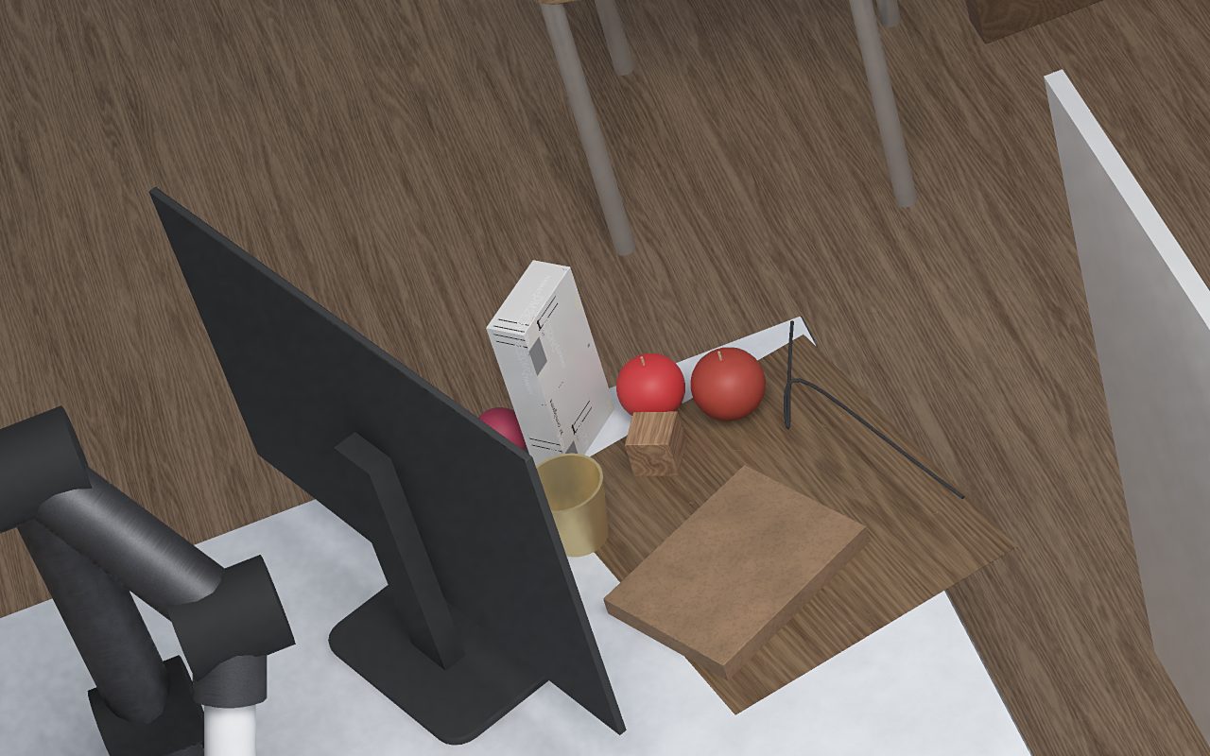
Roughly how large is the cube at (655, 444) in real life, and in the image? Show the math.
Physical span ≈ 6.1 cm
Edges: (655, 412), (655, 474)
Span in pixels = 474 - 412 = 62 px
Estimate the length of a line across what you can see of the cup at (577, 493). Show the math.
Physical span ≈ 9.9 cm
Edges: (564, 454), (596, 550)
Span in pixels = √((596 - 564)² + (550 - 454)²) = 101 px
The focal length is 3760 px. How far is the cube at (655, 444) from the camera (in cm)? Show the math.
Depth = focal length · physical span / span in pixels = 3760 · 6.1 / 62 = 369.9 cm
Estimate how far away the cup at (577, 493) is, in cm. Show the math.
Depth = focal length · physical span / span in pixels = 3760 · 9.9 / 101 = 368.6 cm
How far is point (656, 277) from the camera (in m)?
4.950
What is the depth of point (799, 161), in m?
5.053
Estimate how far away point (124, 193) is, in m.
5.338
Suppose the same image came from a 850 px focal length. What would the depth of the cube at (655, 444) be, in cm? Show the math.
Depth = focal length · physical span / span in pixels = 850 · 6.1 / 62 = 83.6 cm
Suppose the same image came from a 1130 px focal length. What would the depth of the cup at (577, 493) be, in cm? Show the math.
Depth = focal length · physical span / span in pixels = 1130 · 9.9 / 101 = 110.8 cm
